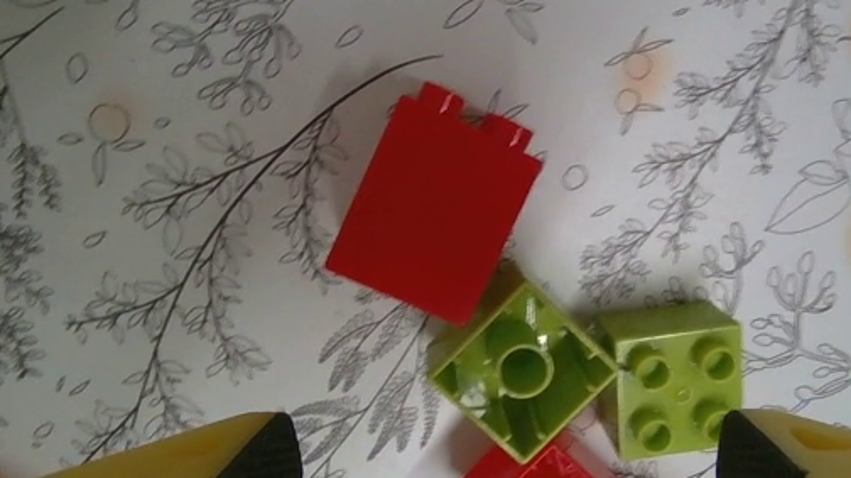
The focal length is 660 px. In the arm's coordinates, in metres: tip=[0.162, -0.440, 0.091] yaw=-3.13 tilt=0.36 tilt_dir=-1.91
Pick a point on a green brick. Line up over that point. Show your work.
Green brick: pixel (520, 370)
Going straight down, the gripper lands at: (475, 327)
Error right in the picture: about 0.011 m
Error up in the picture: about -0.012 m
Picture right, in the arm's axes = (cos(yaw), sin(yaw)) = (cos(-3.13), sin(-3.13)) = (-1.000, -0.012)
Picture up, in the arm's axes = (-sin(yaw), cos(yaw)) = (0.012, -1.000)
Move = error right * picture right + error up * picture up = 0.011 * (-1.000, -0.012) + (-0.012) * (0.012, -1.000) = (-0.011, 0.012) m
Target = tip + move = (0.162, -0.440) + (-0.011, 0.012) = (0.151, -0.428) m
Length of the move = sqrt((-0.011)^2 + 0.012^2) = 0.016 m
Lined up to begin with (within 0.02 m)? 0.016 < 0.02, so yes
